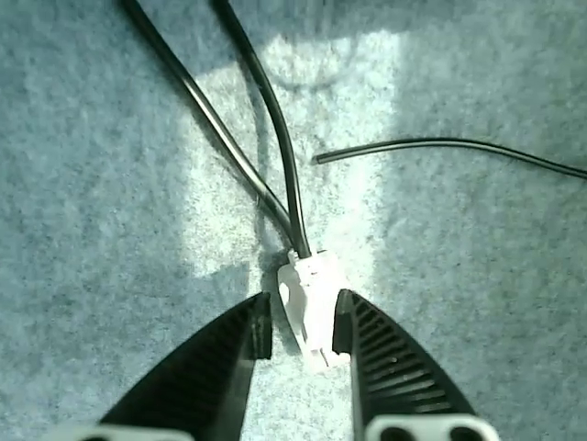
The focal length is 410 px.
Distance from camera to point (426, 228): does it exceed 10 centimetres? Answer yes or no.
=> yes
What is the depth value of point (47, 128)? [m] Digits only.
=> 0.157
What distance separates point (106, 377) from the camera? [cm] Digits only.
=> 20.0
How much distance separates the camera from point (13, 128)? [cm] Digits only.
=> 15.5
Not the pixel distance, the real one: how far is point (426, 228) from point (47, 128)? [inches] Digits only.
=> 6.4
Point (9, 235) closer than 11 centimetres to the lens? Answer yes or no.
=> no
